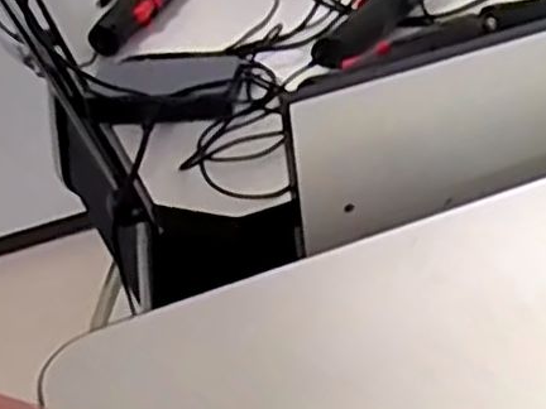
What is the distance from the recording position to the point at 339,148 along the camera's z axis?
1.925 ft

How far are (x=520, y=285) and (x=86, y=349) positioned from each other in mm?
259

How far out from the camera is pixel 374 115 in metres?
0.59

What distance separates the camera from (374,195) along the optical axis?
618 millimetres

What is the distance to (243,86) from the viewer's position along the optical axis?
74.9 cm

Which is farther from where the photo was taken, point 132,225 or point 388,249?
point 132,225

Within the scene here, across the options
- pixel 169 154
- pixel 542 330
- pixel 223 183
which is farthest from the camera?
pixel 169 154

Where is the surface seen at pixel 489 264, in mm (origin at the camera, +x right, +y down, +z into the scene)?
(135, 37, 523)

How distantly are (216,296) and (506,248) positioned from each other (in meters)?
0.18

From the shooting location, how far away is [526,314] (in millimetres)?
489

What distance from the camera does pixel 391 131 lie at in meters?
0.60

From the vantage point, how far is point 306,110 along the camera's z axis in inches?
22.07

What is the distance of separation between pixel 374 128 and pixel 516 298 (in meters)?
0.16

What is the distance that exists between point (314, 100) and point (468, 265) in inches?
5.79

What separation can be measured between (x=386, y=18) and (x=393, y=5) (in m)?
0.02

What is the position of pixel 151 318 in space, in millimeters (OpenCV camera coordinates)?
(-73, 68, 508)

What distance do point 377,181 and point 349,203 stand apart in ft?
0.09

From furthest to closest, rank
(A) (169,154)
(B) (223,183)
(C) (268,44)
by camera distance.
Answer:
1. (C) (268,44)
2. (A) (169,154)
3. (B) (223,183)

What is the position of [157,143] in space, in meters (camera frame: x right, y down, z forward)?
(-0.094, -0.050, 0.695)

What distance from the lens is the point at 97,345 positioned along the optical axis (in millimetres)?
495

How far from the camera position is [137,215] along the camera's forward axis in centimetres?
82.9

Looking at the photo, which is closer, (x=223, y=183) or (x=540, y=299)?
(x=540, y=299)

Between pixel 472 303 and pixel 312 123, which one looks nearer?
pixel 472 303
